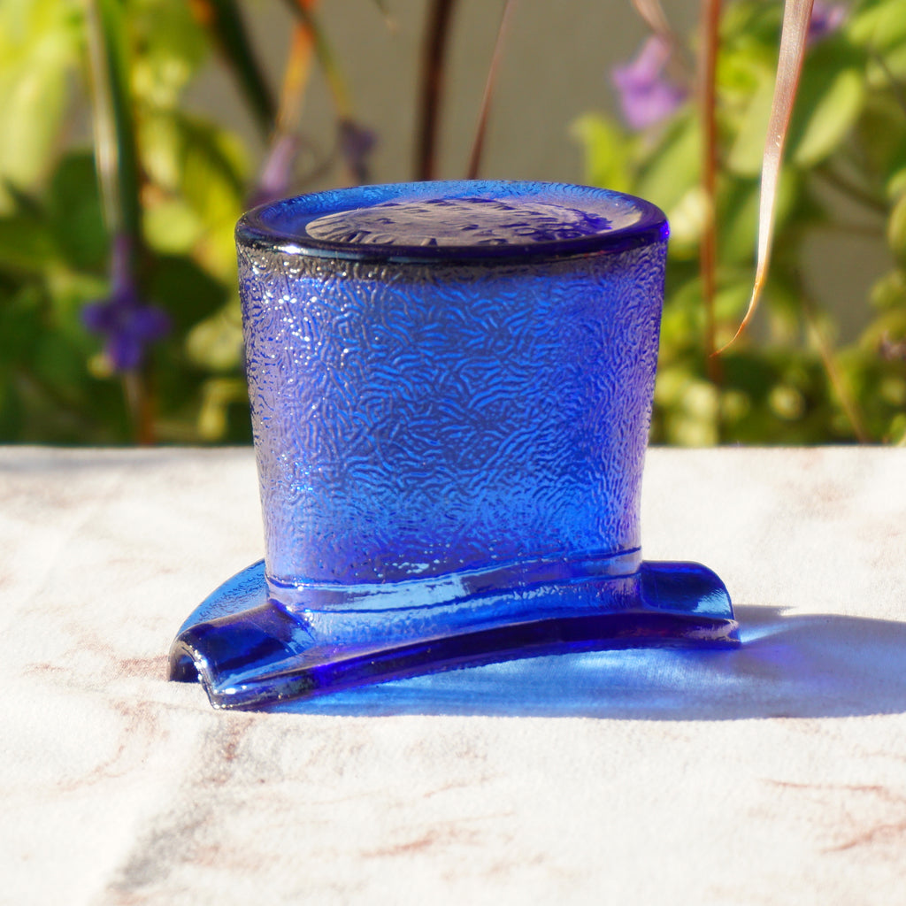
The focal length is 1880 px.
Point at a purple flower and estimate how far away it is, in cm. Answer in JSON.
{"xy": [124, 315], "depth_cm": 44.6}
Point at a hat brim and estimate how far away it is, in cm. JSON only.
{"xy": [437, 638], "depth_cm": 26.0}
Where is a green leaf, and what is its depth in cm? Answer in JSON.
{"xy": [825, 103], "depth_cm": 42.8}
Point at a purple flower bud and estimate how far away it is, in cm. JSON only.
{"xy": [648, 85], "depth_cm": 49.3}
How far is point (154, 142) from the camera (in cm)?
52.4
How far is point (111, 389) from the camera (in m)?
0.497
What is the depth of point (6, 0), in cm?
49.7
